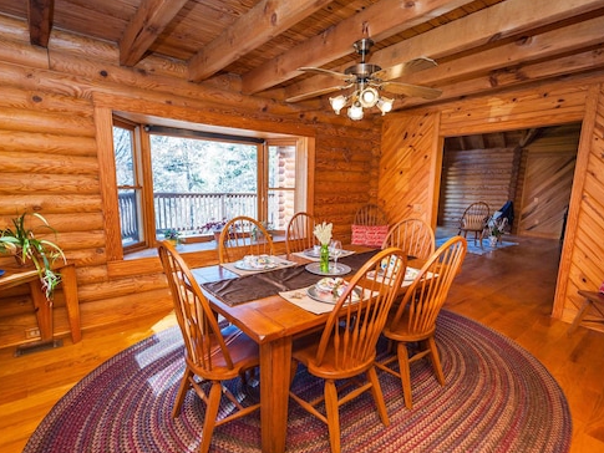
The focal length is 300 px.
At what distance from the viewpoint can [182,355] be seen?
2.38 metres

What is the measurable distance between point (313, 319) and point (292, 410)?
0.82m

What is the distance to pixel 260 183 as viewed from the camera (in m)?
4.16

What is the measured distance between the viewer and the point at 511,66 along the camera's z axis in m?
3.01

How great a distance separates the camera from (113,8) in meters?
2.14

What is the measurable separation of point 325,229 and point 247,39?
57.8 inches

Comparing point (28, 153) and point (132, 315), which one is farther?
point (132, 315)

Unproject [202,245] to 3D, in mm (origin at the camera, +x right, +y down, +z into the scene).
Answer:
(-1250, 248, 3804)

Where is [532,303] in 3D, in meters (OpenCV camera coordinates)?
(2.74, 0.92, 3.60)

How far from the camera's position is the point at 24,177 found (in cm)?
242

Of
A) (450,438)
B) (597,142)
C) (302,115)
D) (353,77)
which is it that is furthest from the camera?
(302,115)

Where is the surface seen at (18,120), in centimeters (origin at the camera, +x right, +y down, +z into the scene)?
(-217, -81, 234)

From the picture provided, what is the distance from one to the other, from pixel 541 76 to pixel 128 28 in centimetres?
357

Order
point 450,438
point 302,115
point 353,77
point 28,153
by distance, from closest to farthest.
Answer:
point 450,438, point 353,77, point 28,153, point 302,115

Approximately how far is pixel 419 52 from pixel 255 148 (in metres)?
2.31

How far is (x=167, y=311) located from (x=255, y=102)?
2.49m

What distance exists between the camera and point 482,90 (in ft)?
10.9

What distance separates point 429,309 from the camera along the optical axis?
1.90 m

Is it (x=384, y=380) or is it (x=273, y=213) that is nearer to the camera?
(x=384, y=380)

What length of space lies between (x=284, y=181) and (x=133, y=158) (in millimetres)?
1842

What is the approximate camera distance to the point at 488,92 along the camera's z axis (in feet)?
11.8

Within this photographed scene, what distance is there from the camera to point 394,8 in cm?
189

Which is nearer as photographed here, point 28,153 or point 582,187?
point 28,153
